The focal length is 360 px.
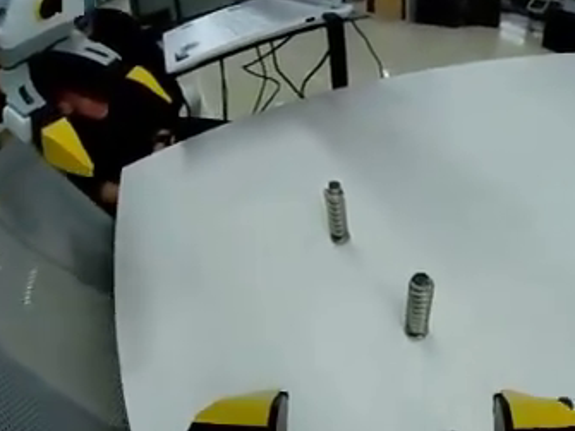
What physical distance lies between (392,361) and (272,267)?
13.3cm

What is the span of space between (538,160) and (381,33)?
4.213 m

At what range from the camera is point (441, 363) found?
0.687 ft

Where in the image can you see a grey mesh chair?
(9, 335)

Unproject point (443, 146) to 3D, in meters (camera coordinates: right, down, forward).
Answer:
(0.185, -0.086, 0.406)

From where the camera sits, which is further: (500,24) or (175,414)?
(500,24)

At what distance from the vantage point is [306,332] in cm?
25.4

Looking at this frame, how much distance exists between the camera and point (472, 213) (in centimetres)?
30.9

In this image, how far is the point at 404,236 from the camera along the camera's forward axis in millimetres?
305

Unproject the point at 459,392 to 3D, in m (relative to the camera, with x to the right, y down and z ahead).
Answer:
(0.103, 0.112, 0.190)

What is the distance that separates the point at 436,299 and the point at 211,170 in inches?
12.64

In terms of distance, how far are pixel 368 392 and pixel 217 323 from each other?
13.0cm

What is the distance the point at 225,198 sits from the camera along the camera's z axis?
1.334ft

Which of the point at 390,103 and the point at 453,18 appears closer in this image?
the point at 390,103

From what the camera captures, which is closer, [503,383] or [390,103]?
[503,383]

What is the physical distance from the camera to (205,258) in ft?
1.110

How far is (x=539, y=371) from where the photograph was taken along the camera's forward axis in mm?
181

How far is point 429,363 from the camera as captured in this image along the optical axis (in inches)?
8.36
